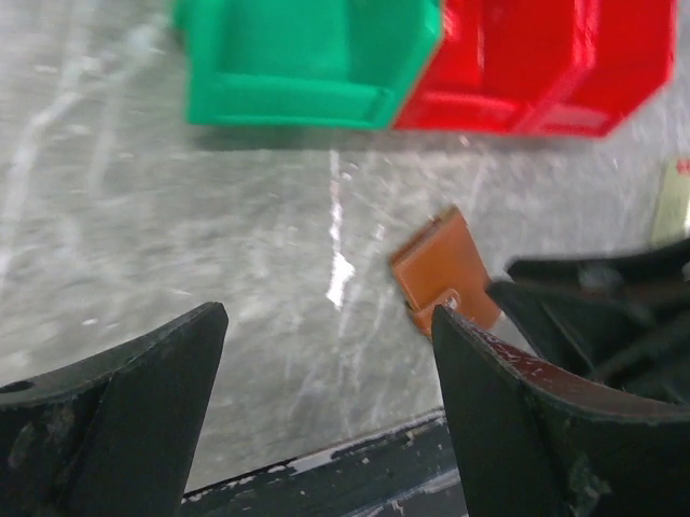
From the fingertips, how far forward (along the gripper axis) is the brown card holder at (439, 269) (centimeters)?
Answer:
Roughly 11.8 centimeters ahead of the tips.
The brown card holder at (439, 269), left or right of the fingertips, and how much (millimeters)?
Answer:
Just about 68 millimeters to the right.
